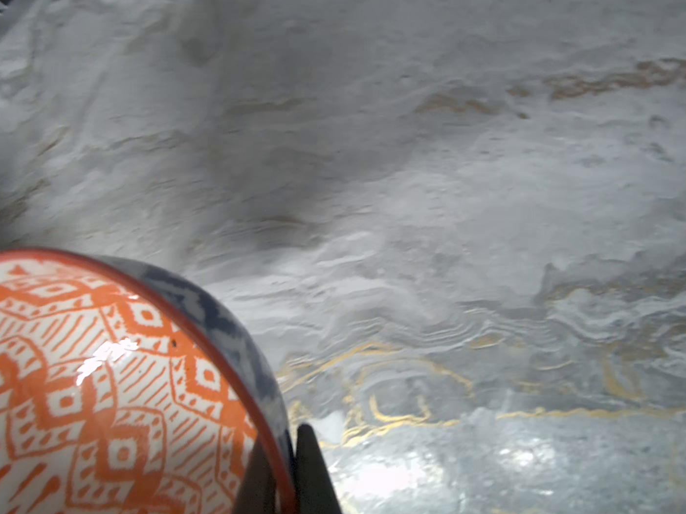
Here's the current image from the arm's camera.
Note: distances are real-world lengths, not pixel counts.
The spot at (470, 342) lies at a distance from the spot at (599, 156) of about 4 inches.
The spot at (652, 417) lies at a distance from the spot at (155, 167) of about 11 inches.
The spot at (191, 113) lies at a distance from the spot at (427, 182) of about 5 inches.
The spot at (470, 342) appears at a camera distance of 7 inches.
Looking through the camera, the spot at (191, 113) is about 7 inches away.
